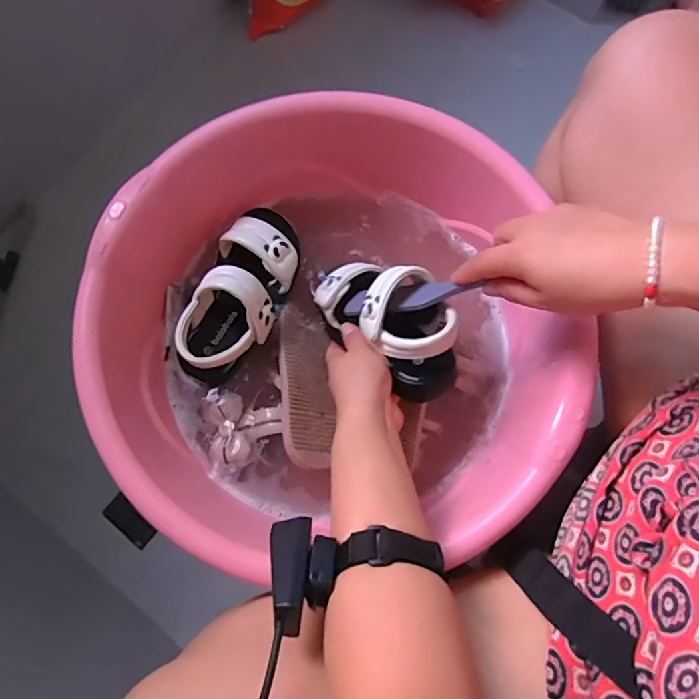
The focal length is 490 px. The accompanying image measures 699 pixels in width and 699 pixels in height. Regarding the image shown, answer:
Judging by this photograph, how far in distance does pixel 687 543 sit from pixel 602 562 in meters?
0.070

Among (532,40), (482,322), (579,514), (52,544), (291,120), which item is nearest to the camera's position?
(579,514)

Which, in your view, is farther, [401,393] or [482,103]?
[482,103]

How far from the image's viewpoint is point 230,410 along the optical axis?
0.528 metres

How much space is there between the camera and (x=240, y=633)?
33.1 centimetres

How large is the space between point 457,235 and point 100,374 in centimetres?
40.8

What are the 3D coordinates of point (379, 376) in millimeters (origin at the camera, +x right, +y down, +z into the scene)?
(26, 24, 435)

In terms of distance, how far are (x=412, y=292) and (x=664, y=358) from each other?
0.229 meters

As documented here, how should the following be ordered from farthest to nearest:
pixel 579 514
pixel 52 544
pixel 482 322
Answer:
pixel 52 544 → pixel 482 322 → pixel 579 514

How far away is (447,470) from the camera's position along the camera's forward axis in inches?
20.26

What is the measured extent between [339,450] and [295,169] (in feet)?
1.110

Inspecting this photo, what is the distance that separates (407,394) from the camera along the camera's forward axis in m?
0.471

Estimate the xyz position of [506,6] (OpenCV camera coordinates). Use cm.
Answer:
(34.7, -75.7, 108.2)

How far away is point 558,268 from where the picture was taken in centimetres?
33.1

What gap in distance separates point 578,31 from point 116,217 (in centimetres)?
110.9

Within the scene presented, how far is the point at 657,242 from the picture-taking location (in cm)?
30.1

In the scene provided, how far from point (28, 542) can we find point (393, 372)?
66.9 cm

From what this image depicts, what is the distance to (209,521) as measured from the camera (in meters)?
0.413

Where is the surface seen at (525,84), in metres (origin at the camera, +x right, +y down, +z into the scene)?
(0.397, -0.597, 1.102)

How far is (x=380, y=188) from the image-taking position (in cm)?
58.8

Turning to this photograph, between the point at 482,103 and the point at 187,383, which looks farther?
the point at 482,103

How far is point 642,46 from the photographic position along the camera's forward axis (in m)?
0.421

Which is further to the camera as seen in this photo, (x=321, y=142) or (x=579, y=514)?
(x=321, y=142)
